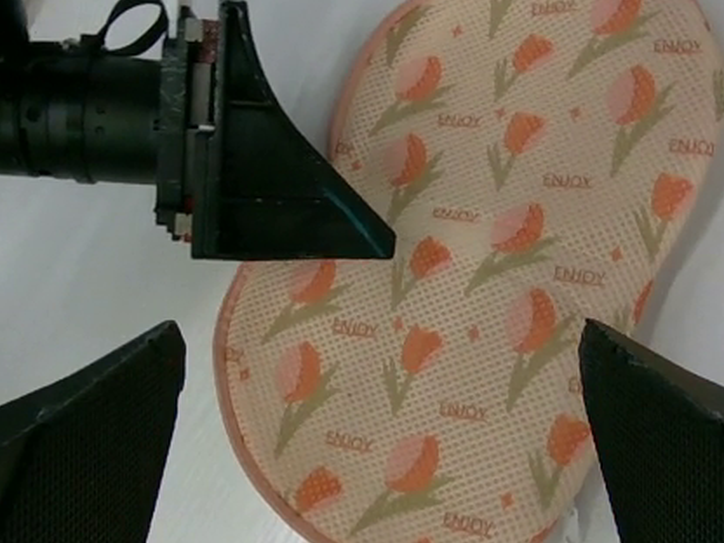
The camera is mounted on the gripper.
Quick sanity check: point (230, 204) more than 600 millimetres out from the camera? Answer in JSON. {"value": false}
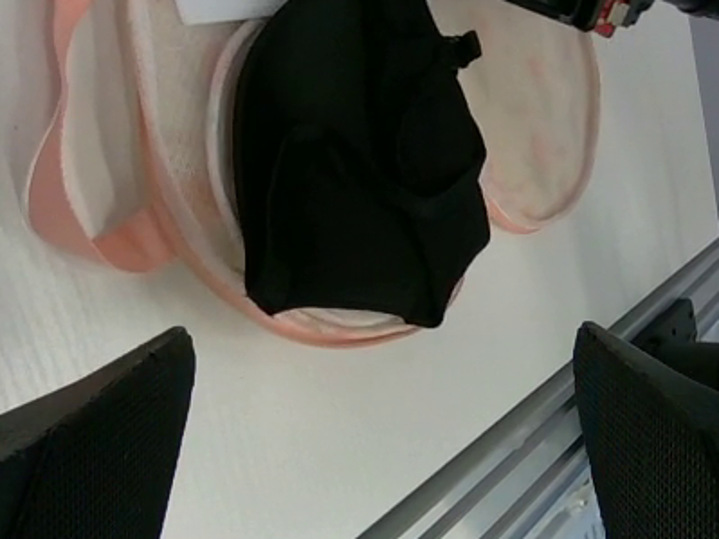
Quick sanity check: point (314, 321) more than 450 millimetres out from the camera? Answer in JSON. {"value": false}
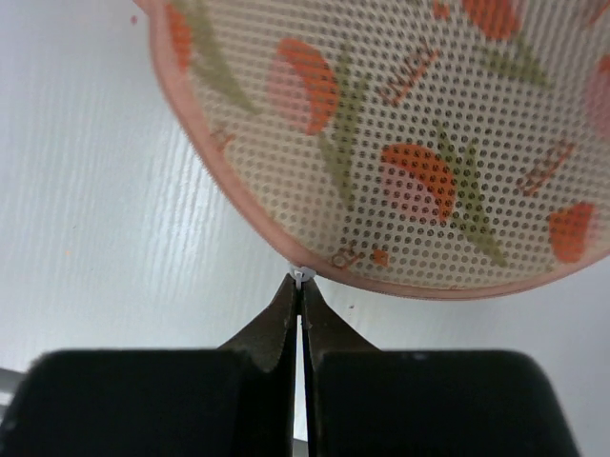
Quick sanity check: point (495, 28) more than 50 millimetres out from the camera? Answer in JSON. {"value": true}
